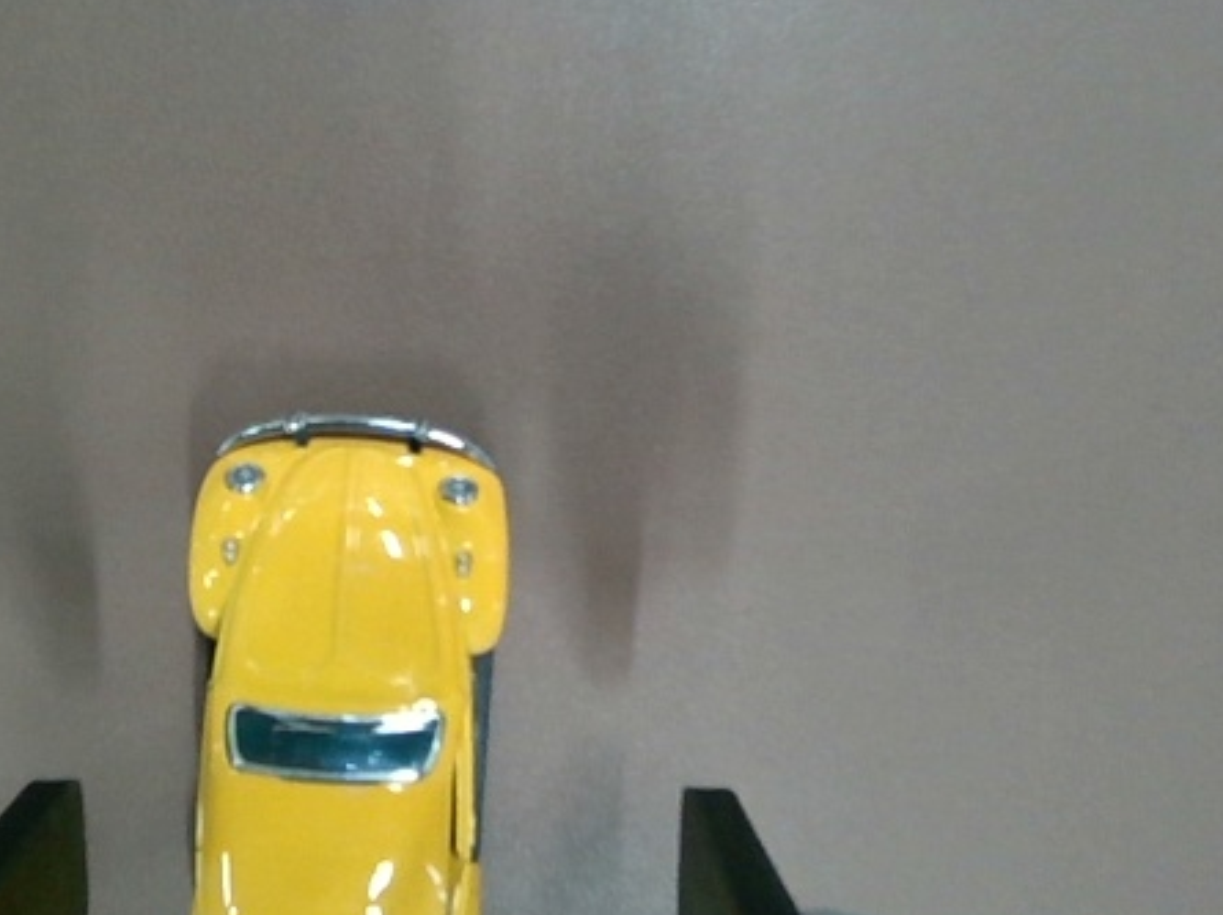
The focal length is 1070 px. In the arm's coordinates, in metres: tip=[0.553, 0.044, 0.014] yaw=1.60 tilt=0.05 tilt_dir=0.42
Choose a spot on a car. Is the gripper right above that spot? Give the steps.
Car: at (339, 737)
Going straight down, the gripper lands at: (393, 814)
Gap right in the picture: about -0.006 m
Gap up in the picture: about 0.022 m
Picture right, in the arm's axes = (cos(yaw), sin(yaw)) = (cos(1.60), sin(1.60)) = (-0.029, 1.000)
Picture up, in the arm's axes = (-sin(yaw), cos(yaw)) = (-1.000, -0.029)
Move = gap right * picture right + gap up * picture up = -0.006 * (-0.029, 1.000) + 0.022 * (-1.000, -0.029) = (-0.022, -0.007) m
Goal = tip + move = (0.553, 0.044) + (-0.022, -0.007) = (0.531, 0.037) m
Distance to move = sqrt((-0.022)^2 + (-0.007)^2) = 0.023 m
Lined up (within 0.02 m)? 0.023 >= 0.02, so no
